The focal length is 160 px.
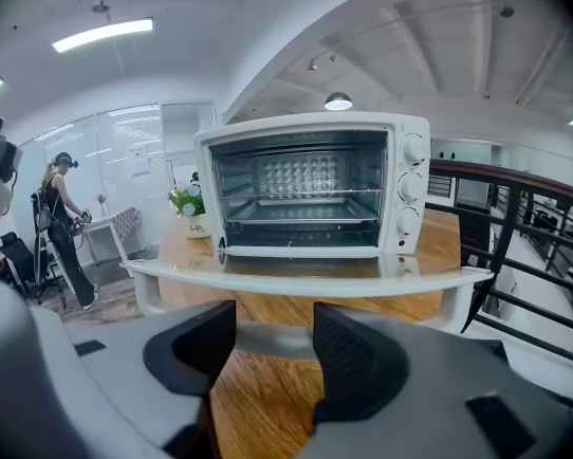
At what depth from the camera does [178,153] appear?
289.6 cm

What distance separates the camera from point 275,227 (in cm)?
35.7

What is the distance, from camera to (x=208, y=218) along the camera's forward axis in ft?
1.028

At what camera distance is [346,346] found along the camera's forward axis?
68 mm

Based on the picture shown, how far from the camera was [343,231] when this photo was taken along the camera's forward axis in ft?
1.149

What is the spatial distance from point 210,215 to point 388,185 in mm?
345

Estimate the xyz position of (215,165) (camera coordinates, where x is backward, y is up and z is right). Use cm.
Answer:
(-28.2, 12.5, -13.9)

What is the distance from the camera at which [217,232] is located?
0.326m

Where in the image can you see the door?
(305,278)

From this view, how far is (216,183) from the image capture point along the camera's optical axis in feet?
0.960

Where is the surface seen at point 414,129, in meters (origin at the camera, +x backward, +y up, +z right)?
(-0.198, 0.162, 0.215)

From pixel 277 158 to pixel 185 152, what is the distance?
3.673 metres

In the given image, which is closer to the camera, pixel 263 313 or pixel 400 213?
pixel 263 313

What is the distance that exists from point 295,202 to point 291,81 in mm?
4457

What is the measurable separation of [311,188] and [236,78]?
274.8cm

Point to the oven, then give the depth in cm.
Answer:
(310, 194), 49.5 cm

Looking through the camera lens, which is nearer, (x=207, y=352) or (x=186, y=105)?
(x=207, y=352)

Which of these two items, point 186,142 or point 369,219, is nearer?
point 369,219

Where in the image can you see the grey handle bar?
[273, 335]

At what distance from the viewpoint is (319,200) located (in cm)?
49.6
